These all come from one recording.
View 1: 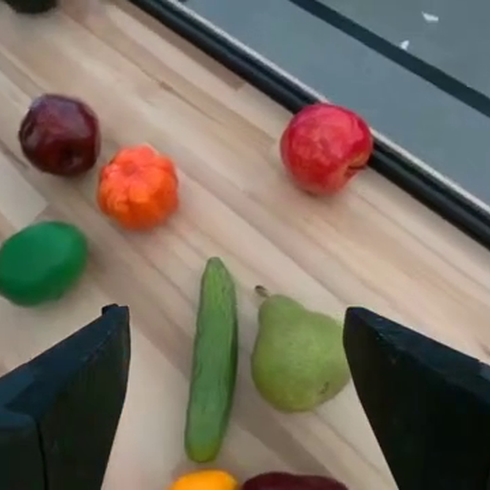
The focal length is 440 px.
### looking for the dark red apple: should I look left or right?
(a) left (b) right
a

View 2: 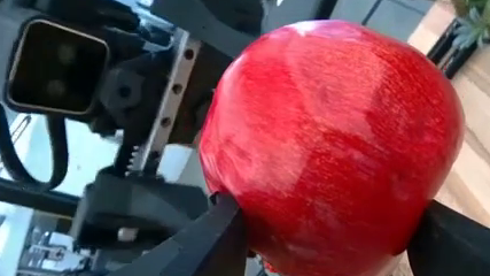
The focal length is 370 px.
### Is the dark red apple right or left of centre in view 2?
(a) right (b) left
a

